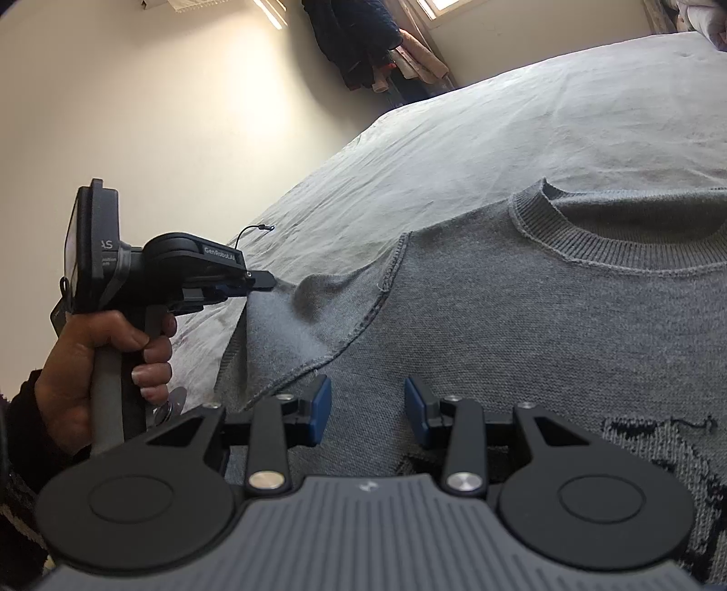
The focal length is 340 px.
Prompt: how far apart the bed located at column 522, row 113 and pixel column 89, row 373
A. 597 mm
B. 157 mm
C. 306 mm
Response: A

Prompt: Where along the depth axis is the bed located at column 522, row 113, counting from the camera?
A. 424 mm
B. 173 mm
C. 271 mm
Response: A

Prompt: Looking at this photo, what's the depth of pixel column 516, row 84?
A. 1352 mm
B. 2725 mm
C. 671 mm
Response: C

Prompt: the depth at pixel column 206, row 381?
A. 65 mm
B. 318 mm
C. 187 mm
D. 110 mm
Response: B

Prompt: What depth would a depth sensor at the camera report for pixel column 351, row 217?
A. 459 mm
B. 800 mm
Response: A

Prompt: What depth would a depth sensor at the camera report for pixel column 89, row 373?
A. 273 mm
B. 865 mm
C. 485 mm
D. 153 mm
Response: D

